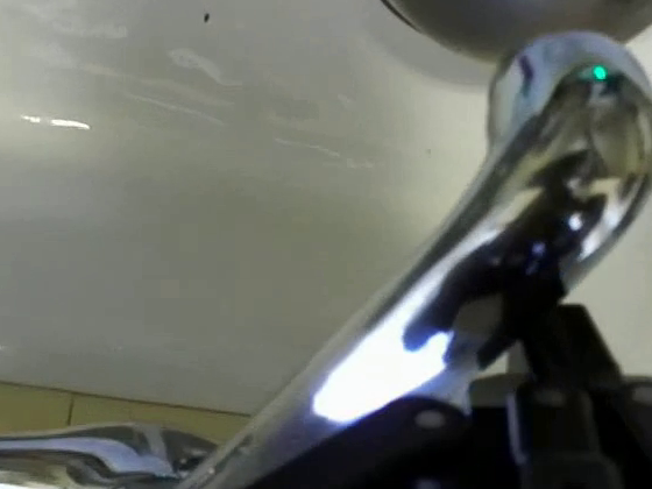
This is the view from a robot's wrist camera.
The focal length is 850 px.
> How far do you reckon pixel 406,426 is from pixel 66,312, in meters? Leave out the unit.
0.301
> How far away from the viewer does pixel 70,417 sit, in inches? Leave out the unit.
14.4
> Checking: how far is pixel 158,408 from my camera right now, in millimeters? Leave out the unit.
387
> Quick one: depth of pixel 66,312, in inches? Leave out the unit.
15.3
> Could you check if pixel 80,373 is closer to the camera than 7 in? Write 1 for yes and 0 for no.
0
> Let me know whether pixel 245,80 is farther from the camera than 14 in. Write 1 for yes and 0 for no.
1
